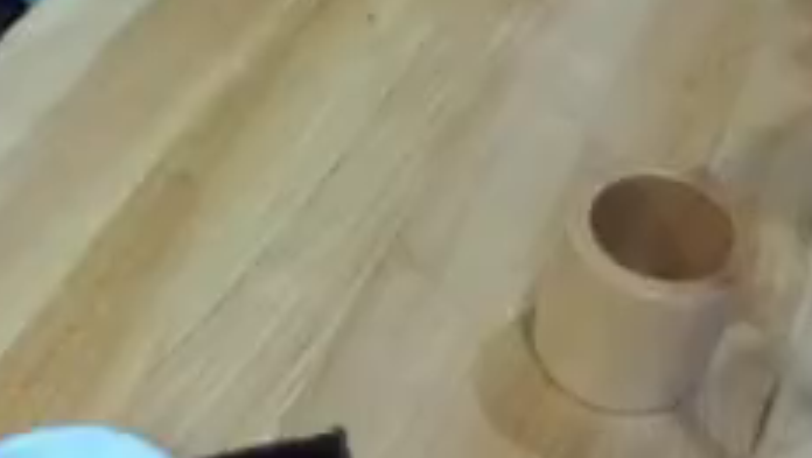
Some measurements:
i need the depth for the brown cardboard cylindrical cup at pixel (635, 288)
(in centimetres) 36.7
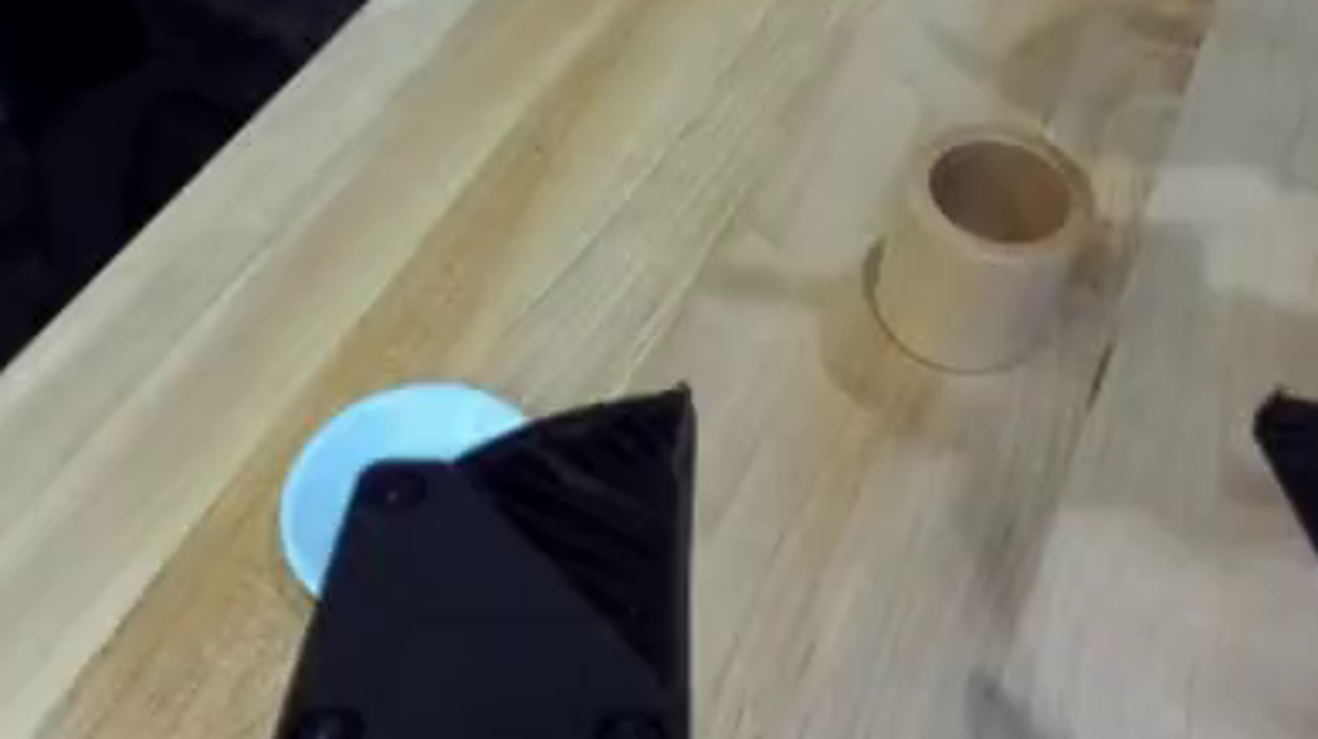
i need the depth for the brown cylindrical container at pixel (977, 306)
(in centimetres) 38.2
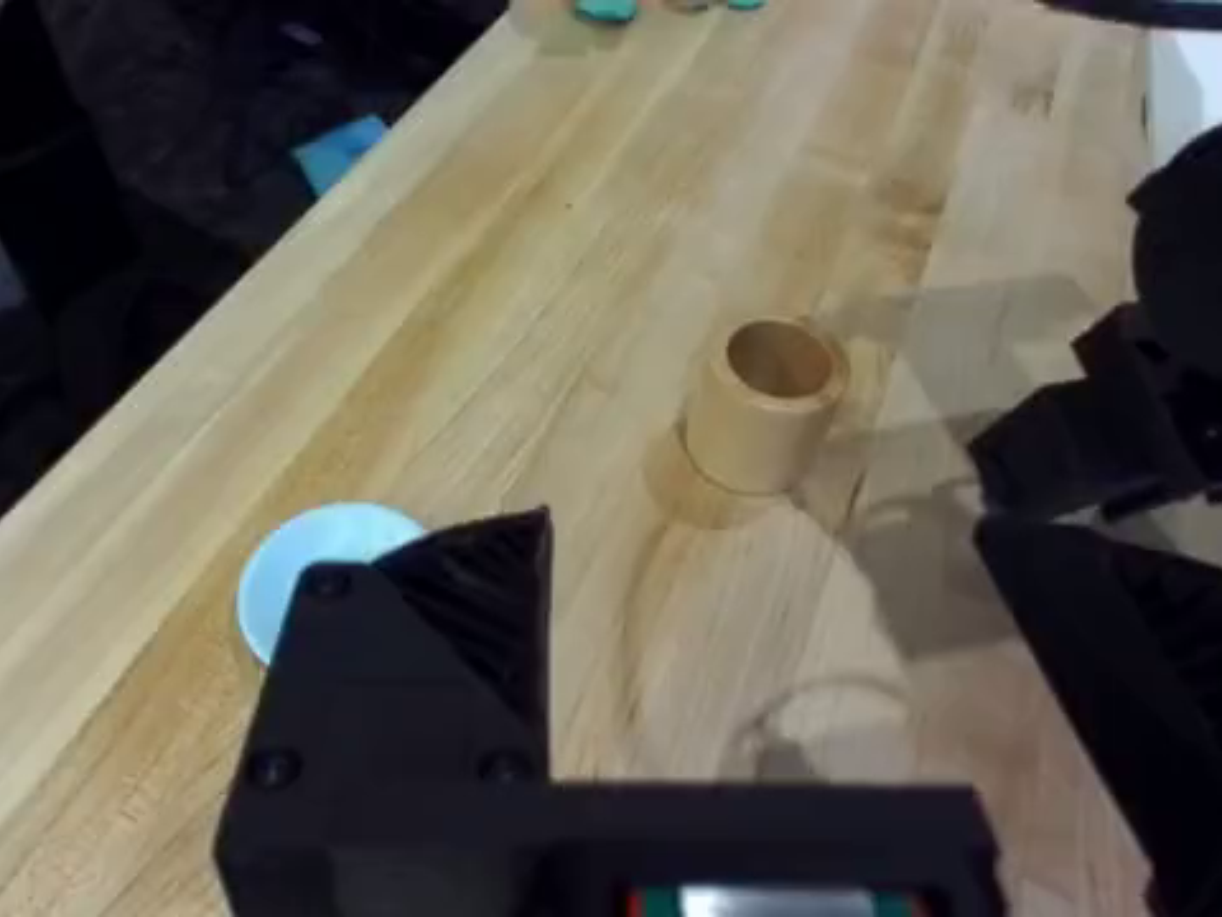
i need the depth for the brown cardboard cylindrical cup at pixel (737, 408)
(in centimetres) 37.3
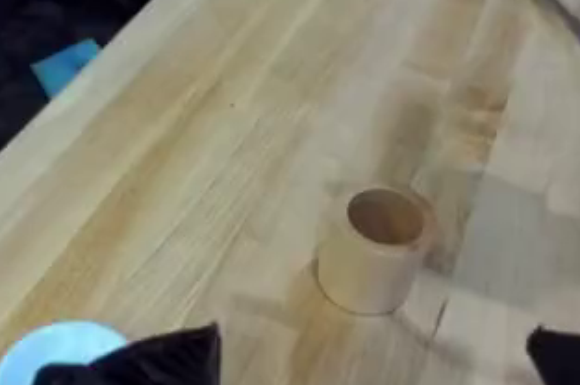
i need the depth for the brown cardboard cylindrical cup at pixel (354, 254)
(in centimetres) 37.5
